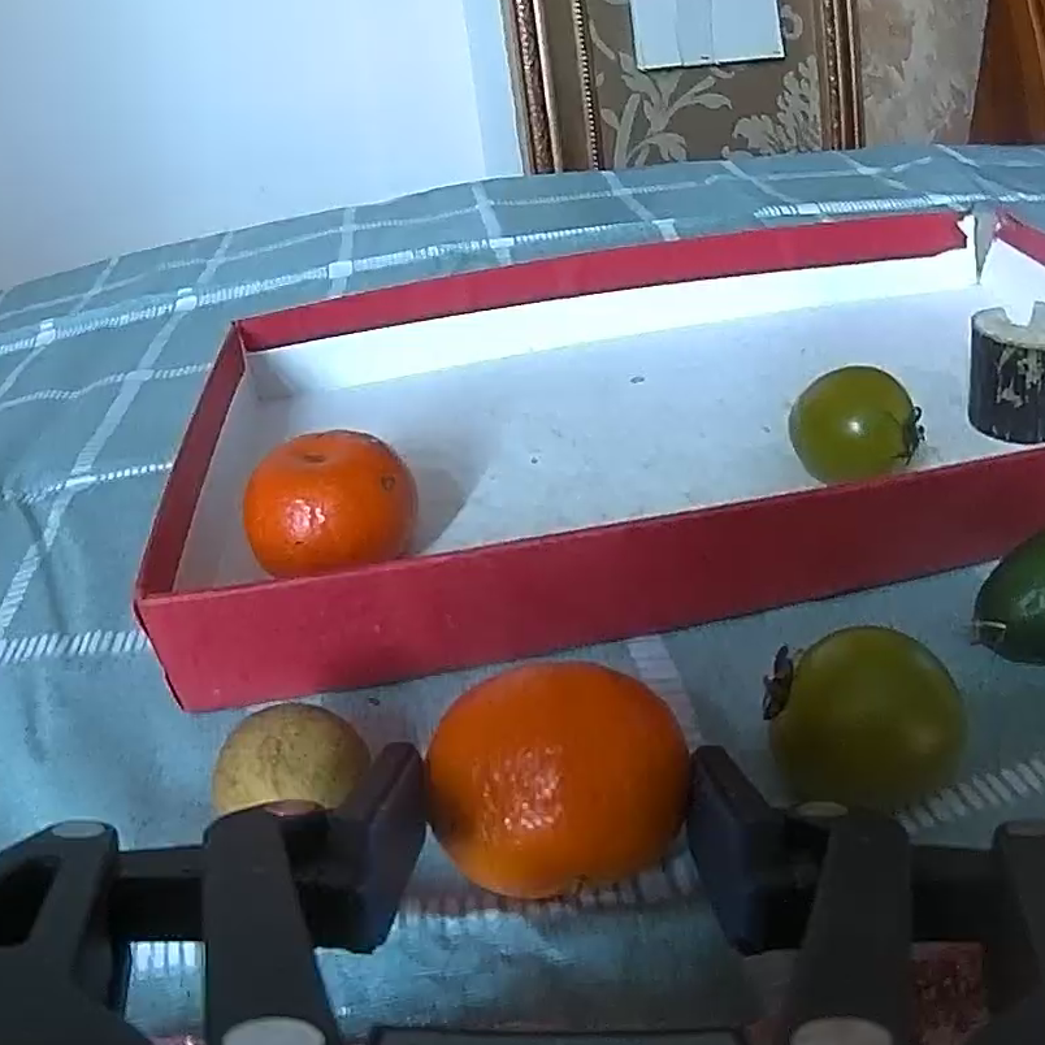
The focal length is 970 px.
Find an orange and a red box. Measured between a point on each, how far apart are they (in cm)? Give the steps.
Orange: pixel (553, 766), depth ~ 13.8 cm
Red box: pixel (610, 543), depth ~ 20.3 cm
Gap in the image plane ~ 3.4 cm
Depth gap = 20.3 - 13.8 = 6.5 cm
Distance = sqrt(gap in the image plane**2 + depth gap**2) = sqrt(3.4**2 + 6.5**2) = 7.3 cm
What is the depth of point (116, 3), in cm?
71.9
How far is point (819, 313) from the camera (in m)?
0.368
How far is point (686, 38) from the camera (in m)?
0.862
